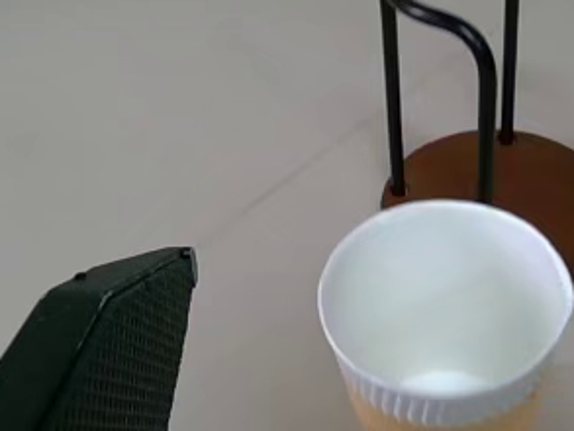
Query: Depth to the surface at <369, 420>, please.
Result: ~237 millimetres
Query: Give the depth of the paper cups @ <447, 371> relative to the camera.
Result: ~279 millimetres
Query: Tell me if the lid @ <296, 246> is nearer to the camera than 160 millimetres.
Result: Not in this picture
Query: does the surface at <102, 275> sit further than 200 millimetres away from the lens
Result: No
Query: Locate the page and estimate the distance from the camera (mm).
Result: Not in view
